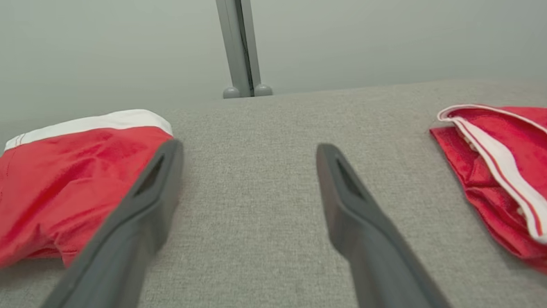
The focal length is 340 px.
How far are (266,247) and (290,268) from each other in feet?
0.076

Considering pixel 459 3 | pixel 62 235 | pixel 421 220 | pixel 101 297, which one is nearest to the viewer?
pixel 101 297

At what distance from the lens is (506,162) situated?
0.847 ft

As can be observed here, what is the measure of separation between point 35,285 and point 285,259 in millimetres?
177

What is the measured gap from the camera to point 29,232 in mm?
214

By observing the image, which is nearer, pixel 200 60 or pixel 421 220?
pixel 421 220

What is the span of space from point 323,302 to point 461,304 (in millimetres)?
78

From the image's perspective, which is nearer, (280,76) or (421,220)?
(421,220)

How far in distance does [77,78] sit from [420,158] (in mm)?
761

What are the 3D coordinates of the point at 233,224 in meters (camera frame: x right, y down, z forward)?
(-0.031, 0.052, 0.259)

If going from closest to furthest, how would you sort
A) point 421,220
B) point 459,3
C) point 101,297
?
point 101,297 < point 421,220 < point 459,3

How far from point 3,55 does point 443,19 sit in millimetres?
954

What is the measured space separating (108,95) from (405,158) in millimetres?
706

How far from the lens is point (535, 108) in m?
0.301

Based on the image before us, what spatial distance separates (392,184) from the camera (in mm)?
279

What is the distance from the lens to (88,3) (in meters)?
0.650

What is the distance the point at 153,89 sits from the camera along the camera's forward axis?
757 mm

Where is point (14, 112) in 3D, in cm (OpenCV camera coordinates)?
(-67.2, -10.6, 82.5)

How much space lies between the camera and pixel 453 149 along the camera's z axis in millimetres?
298

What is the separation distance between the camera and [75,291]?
0.196 ft

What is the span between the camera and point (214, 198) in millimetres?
283

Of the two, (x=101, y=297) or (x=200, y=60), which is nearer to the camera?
(x=101, y=297)

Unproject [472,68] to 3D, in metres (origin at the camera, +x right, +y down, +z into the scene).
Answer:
(0.395, -0.172, 0.684)
